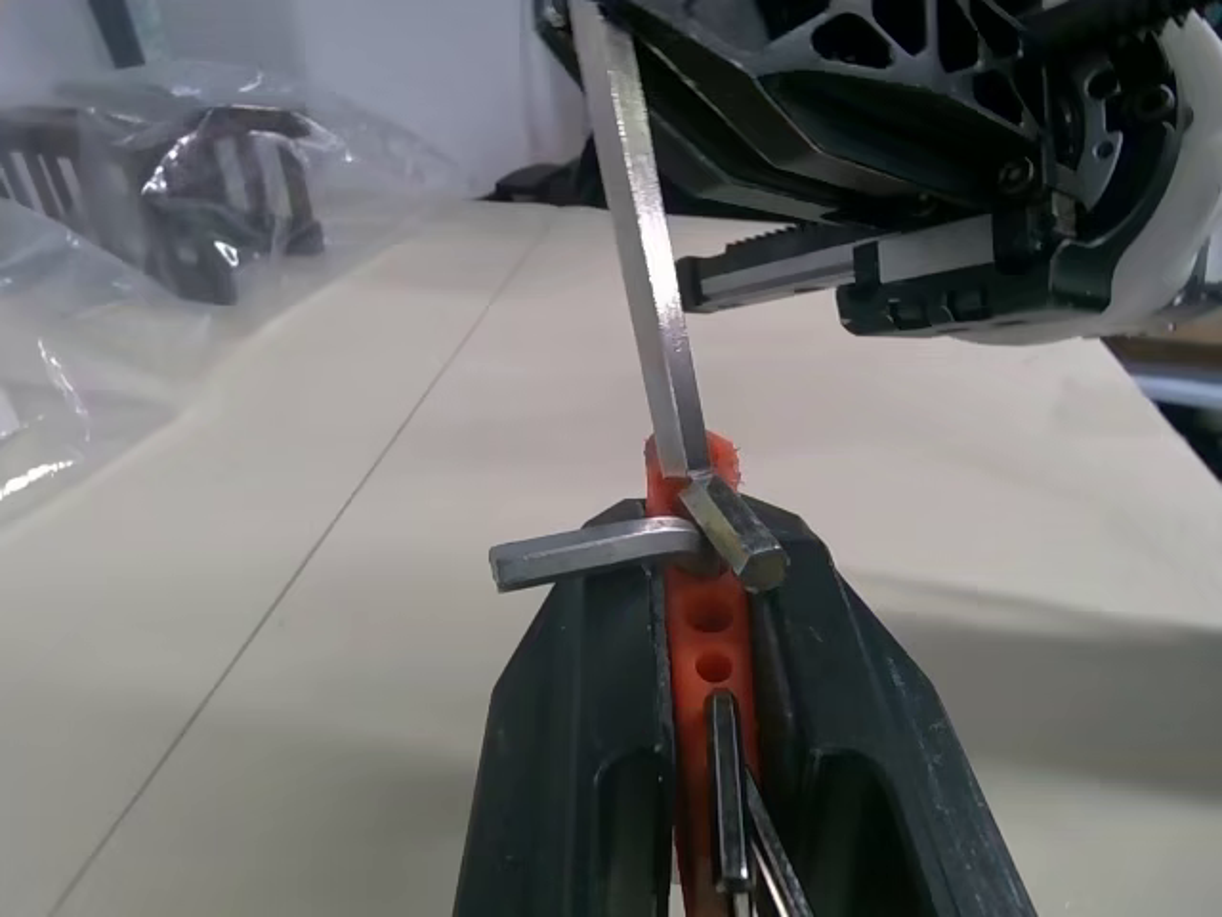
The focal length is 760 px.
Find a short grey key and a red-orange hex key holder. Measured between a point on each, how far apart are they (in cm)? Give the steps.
Short grey key: at (571, 560), depth ≈ 7.2 cm
Red-orange hex key holder: at (690, 629), depth ≈ 7.2 cm
Gap in the image plane ≈ 1.3 cm
Depth gap = 7.2 - 7.2 = 0.0 cm
Straight-line distance = √(gap in the image plane² + depth gap²) = √(1.3² + 0.0²) = 1.3 cm
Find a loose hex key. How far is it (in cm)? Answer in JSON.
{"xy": [650, 323], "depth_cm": 7.5}
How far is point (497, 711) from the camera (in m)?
0.065
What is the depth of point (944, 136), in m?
0.093
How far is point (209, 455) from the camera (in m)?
0.335
